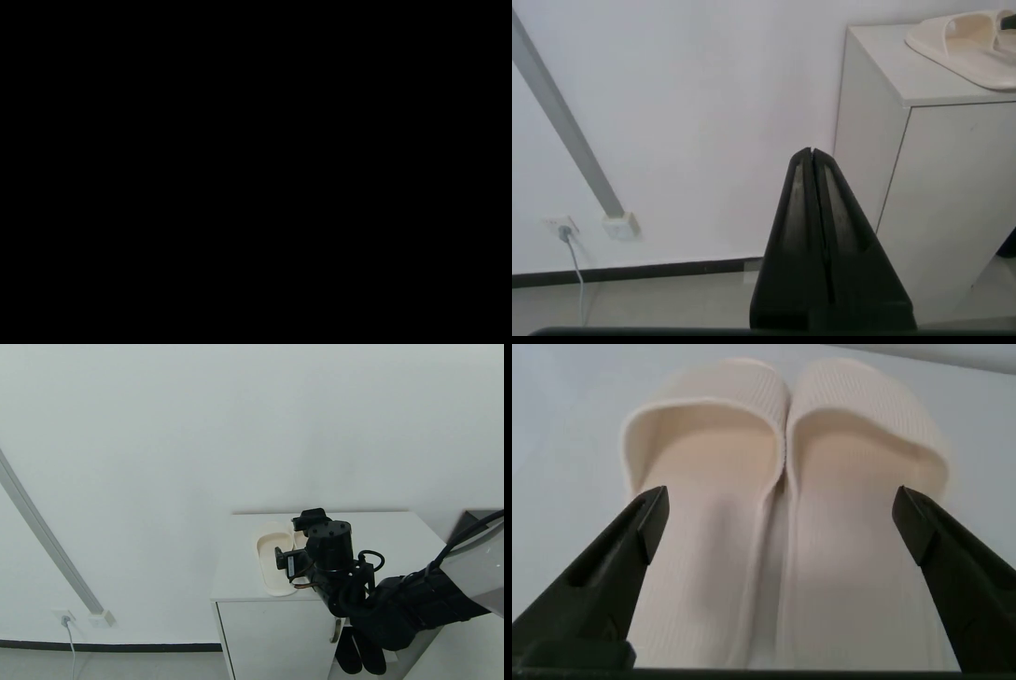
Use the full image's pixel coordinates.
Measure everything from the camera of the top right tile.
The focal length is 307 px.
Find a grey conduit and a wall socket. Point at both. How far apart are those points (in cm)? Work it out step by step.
Grey conduit: pixel (554, 111), depth ≈ 48.6 cm
Wall socket: pixel (562, 229), depth ≈ 66.1 cm
Difference across the image ≈ 25.0 cm
Depth difference = 66.1 - 48.6 = 17.5 cm
Total distance = sqrt(difference across the image^2 + depth difference^2) = sqrt(25.0^2 + 17.5^2) = 30.5 cm
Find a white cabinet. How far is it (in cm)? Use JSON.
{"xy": [956, 177], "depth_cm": 34.6}
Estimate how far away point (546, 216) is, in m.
0.641
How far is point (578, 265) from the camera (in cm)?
75.1
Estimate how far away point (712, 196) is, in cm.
64.4
